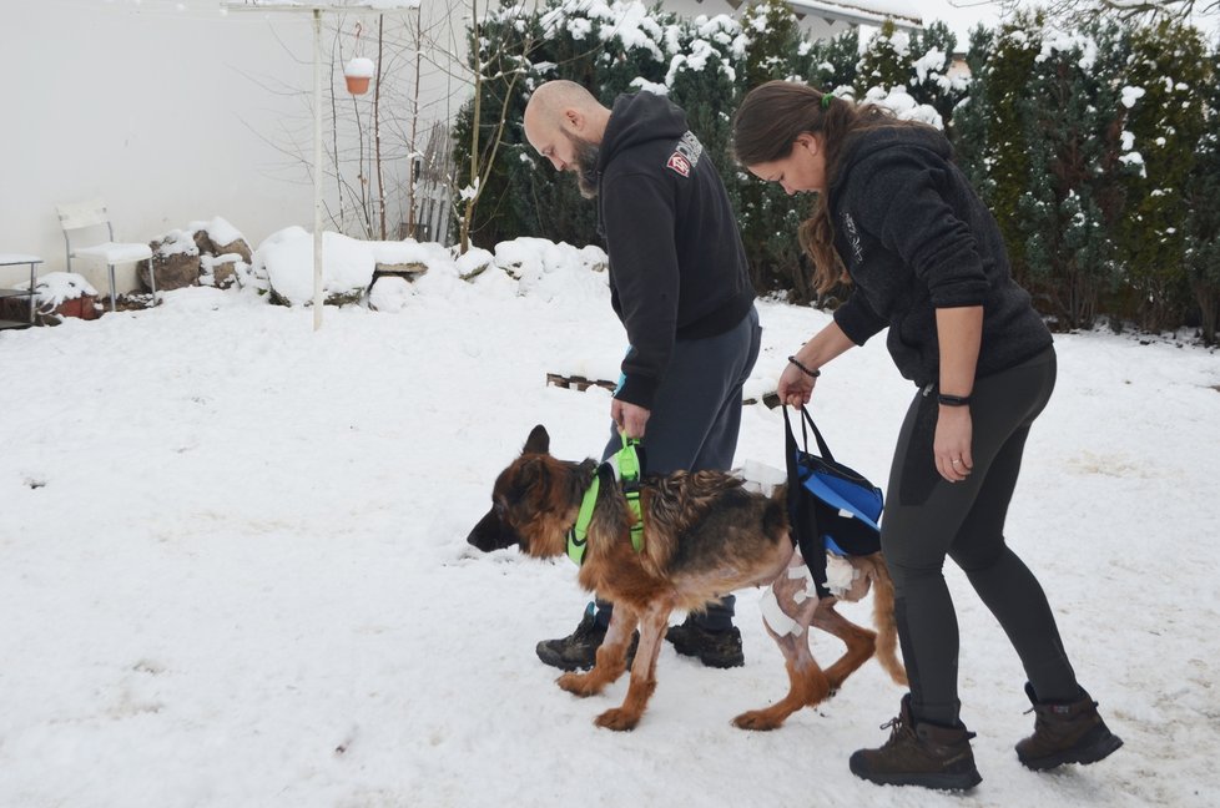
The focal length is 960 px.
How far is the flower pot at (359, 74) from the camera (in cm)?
910.2
